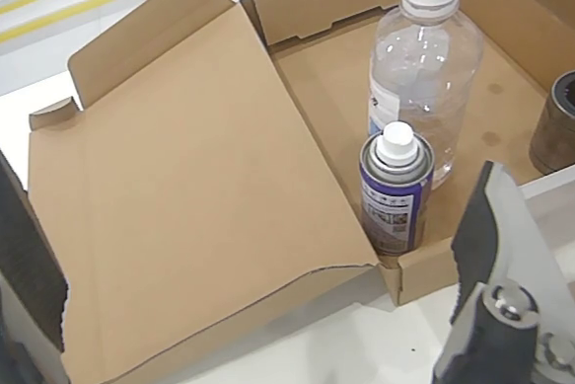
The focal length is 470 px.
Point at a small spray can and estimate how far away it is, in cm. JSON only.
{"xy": [396, 163], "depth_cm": 27.5}
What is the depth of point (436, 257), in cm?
27.6
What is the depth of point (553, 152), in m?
0.333
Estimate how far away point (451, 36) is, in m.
0.270
